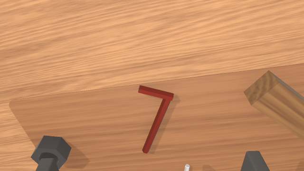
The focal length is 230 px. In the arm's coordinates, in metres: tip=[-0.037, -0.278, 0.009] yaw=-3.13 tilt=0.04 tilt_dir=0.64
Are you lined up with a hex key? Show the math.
Hex key: at (159, 114)
Where the gripper would land: (152, 72)
Gap right in the picture ~ 0.007 m
Gap up in the picture ~ -0.042 m
Picture right, in the arm's axes = (cos(yaw), sin(yaw)) = (cos(-3.13), sin(-3.13)) = (-1.000, -0.012)
Picture up, in the arm's axes = (-sin(yaw), cos(yaw)) = (0.012, -1.000)
Move = gap right * picture right + gap up * picture up = 0.007 * (-1.000, -0.012) + (-0.042) * (0.012, -1.000) = (-0.008, 0.042) m
Target = tip + move = (-0.037, -0.278) + (-0.008, 0.042) = (-0.045, -0.236) m
Length of the move = sqrt((-0.008)**2 + 0.042**2) = 0.043 m
Lined up (within 0.02 m)? 0.043 >= 0.02, so no
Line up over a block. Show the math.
Block: at (278, 102)
Where the gripper would land: (152, 72)
Gap right in the picture ~ 0.105 m
Gap up in the picture ~ -0.019 m
Picture right, in the arm's axes = (cos(yaw), sin(yaw)) = (cos(-3.13), sin(-3.13)) = (-1.000, -0.012)
Picture up, in the arm's axes = (-sin(yaw), cos(yaw)) = (0.012, -1.000)
Move = gap right * picture right + gap up * picture up = 0.105 * (-1.000, -0.012) + (-0.019) * (0.012, -1.000) = (-0.105, 0.018) m
Target = tip + move = (-0.037, -0.278) + (-0.105, 0.018) = (-0.142, -0.260) m
Length of the move = sqrt((-0.105)**2 + 0.018**2) = 0.107 m
Already lined up (within 0.02 m)? 0.107 >= 0.02, so no
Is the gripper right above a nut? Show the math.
Nut: at (52, 147)
Where the gripper would land: (152, 72)
Gap right in the picture ~ -0.102 m
Gap up in the picture ~ -0.079 m
Picture right, in the arm's axes = (cos(yaw), sin(yaw)) = (cos(-3.13), sin(-3.13)) = (-1.000, -0.012)
Picture up, in the arm's axes = (-sin(yaw), cos(yaw)) = (0.012, -1.000)
Move = gap right * picture right + gap up * picture up = -0.102 * (-1.000, -0.012) + (-0.079) * (0.012, -1.000) = (0.101, 0.080) m
Target = tip + move = (-0.037, -0.278) + (0.101, 0.080) = (0.064, -0.198) m
Length of the move = sqrt(0.101**2 + 0.080**2) = 0.129 m
Lined up (within 0.02 m)? 0.129 >= 0.02, so no
